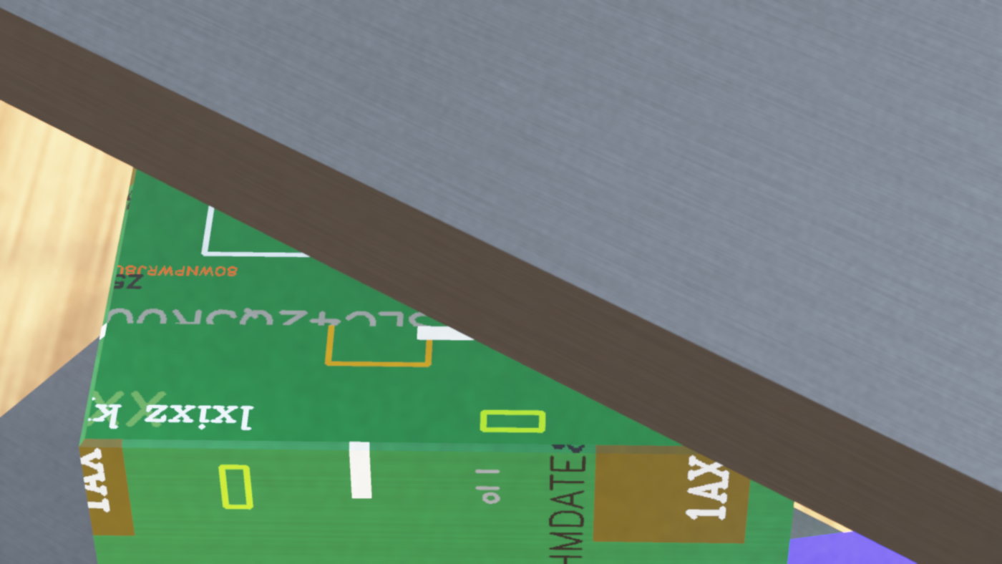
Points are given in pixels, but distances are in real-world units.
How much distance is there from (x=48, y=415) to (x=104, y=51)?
0.340m

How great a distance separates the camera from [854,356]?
228 millimetres

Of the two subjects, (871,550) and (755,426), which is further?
(871,550)

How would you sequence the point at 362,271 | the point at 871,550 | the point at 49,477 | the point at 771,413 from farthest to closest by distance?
the point at 49,477 → the point at 871,550 → the point at 362,271 → the point at 771,413

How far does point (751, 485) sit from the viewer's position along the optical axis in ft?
1.154

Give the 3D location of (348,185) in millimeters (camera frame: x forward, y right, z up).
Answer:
(248, -15, 9)

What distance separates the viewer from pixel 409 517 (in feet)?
1.172

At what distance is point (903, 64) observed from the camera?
260 millimetres

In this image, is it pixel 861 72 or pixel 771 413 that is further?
pixel 861 72

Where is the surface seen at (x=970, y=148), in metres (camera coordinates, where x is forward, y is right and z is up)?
(0.250, 0.046, 0.013)

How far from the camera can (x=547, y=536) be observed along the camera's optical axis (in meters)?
0.359

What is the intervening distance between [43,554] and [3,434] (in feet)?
0.128

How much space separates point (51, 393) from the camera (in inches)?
23.48

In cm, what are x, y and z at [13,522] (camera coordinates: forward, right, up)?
(56.6, -10.8, -5.3)

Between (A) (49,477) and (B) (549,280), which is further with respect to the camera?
(A) (49,477)

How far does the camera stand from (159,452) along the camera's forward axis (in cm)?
34.9

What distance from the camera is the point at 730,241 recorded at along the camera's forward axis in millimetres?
240

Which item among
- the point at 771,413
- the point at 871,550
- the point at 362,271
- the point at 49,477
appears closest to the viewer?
the point at 771,413

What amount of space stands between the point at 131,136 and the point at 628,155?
0.054 m

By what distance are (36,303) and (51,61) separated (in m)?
0.379

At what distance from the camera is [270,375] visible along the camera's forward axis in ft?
1.175

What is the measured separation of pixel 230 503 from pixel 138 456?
0.015 meters

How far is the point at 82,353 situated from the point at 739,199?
383mm
